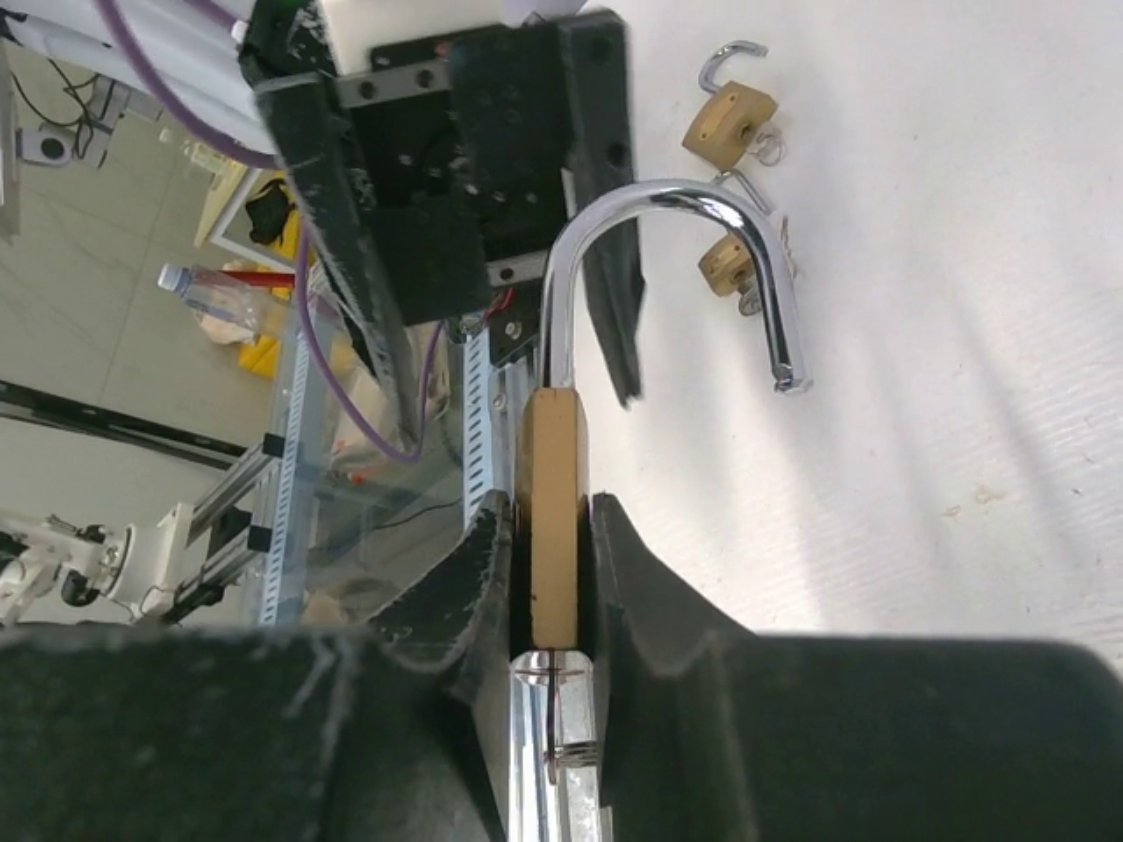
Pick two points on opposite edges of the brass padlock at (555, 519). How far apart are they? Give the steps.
Actual span ~ 1.1 cm
Endpoints: (520, 519), (583, 519)
Span in pixels = 583 - 520 = 63 px
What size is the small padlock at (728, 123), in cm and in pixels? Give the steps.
Actual span ~ 4.7 cm
Endpoints: (704, 157), (754, 89)
Span in pixels = sqrt((754 - 704)**2 + (157 - 89)**2) = 84 px
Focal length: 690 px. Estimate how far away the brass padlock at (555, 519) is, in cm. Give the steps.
Depth = focal length * actual span / span in pixels = 690 * 1.1 / 63 = 12.0 cm
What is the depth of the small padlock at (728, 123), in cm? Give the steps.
Depth = focal length * actual span / span in pixels = 690 * 4.7 / 84 = 38.6 cm
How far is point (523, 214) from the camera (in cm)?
26.5
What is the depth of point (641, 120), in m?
0.495
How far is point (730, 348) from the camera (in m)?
0.370
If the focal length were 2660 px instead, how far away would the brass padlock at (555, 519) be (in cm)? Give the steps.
Depth = focal length * actual span / span in pixels = 2660 * 1.1 / 63 = 46.4 cm
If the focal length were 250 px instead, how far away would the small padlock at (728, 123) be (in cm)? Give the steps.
Depth = focal length * actual span / span in pixels = 250 * 4.7 / 84 = 14.0 cm
